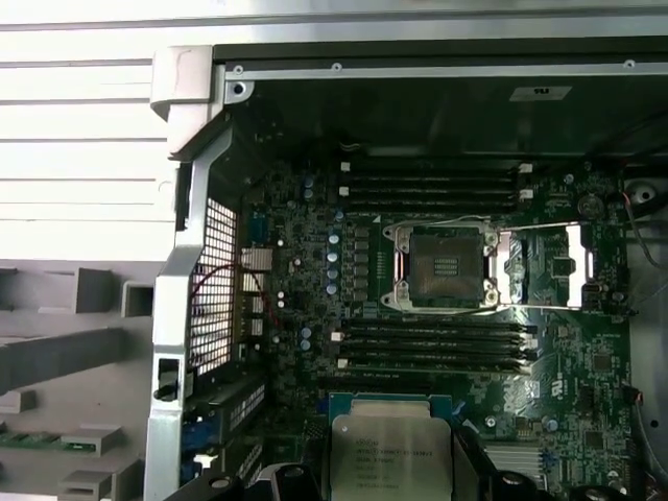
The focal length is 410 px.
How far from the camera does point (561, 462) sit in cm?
31.2

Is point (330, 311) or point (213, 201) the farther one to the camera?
point (330, 311)

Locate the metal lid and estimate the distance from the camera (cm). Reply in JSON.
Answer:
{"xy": [548, 266], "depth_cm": 32.7}

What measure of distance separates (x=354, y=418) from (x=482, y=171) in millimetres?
256

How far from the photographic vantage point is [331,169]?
34.4 centimetres

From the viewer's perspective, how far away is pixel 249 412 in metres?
0.29

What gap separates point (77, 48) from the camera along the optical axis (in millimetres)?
400

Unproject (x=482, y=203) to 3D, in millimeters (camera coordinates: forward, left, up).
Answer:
(332, -119, 42)

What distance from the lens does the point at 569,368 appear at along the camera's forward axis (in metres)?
0.32

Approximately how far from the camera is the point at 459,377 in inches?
12.74

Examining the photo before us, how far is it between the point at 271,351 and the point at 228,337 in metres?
0.05

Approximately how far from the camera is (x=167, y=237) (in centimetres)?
37.6

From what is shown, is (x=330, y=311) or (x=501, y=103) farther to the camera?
(x=330, y=311)

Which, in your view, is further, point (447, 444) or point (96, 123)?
point (96, 123)

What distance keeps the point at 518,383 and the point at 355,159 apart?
0.22 m

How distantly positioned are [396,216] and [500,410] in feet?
0.57

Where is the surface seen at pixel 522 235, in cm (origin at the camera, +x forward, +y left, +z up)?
(32.9, -15.1, 1.6)

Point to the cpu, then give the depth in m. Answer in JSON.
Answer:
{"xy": [388, 454], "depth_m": 0.138}

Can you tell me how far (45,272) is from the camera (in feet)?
1.24
